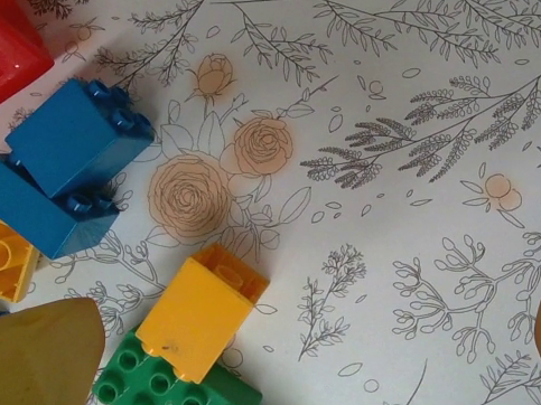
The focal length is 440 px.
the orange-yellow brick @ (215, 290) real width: 31 millimeters.
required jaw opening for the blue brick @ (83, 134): 51 millimeters.
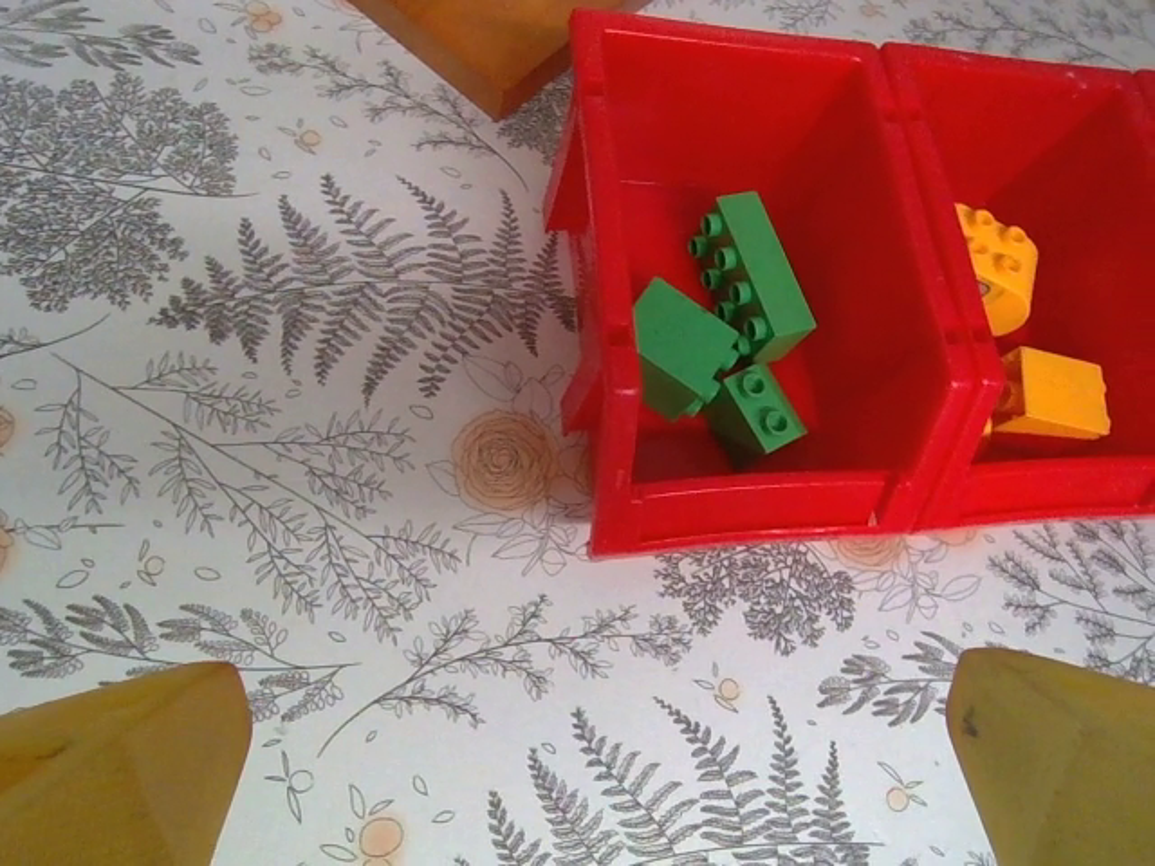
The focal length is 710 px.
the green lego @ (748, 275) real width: 32 millimeters.
